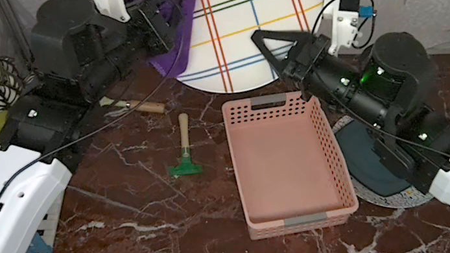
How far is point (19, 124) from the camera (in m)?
0.47
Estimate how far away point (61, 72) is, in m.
0.47
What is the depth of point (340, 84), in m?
0.57
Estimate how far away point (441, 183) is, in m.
0.51
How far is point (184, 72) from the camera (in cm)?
63.3
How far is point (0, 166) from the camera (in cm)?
45.8
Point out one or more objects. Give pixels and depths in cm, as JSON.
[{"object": "pink plastic basket", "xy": [288, 163], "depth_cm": 100.2}]
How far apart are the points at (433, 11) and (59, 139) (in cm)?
101.5
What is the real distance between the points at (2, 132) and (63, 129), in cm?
6.1
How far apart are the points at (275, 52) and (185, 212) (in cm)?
46.3
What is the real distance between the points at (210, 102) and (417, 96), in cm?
69.0
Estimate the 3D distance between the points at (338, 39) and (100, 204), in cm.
61.7
